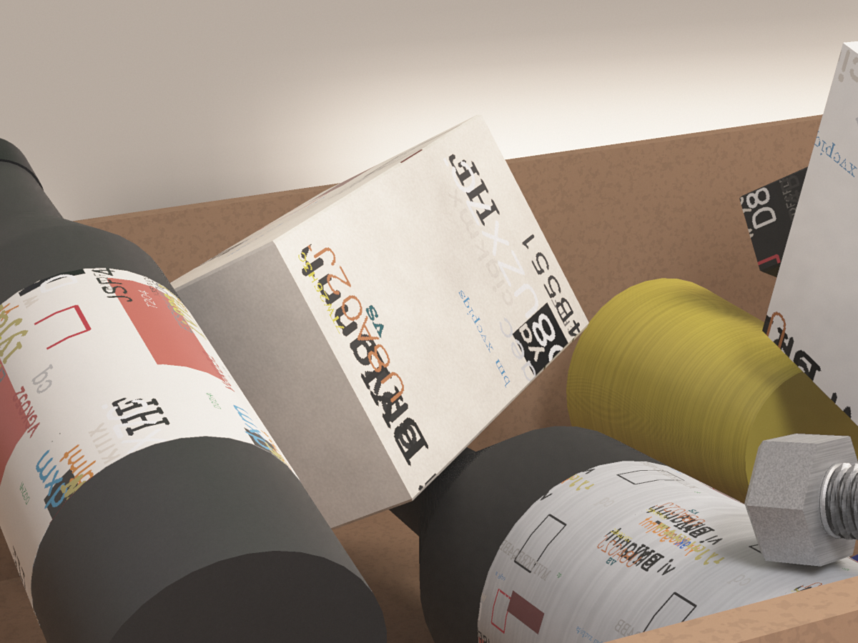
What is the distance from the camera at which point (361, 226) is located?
0.47m

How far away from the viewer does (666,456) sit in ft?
1.92

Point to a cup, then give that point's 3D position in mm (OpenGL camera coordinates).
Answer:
[693,384], at (85, -20, -575)

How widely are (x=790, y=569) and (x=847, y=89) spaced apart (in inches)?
6.69

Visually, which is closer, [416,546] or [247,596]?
[247,596]

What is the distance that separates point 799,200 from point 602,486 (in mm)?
131

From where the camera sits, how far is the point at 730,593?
36.5cm

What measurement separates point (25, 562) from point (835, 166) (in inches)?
10.10

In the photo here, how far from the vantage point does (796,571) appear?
1.200ft

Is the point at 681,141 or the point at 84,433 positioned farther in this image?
the point at 681,141

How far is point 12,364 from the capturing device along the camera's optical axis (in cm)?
38.7

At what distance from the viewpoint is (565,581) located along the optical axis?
0.40 metres

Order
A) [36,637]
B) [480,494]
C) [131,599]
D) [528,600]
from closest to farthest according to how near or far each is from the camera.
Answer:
[131,599]
[528,600]
[480,494]
[36,637]

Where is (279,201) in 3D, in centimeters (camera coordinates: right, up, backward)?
(-5.2, 4.1, -61.5)

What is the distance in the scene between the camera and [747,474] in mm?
550

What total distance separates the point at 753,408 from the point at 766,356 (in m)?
0.02

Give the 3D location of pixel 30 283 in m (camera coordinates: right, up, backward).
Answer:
(-0.091, 0.009, -0.406)

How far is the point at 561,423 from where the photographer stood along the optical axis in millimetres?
679
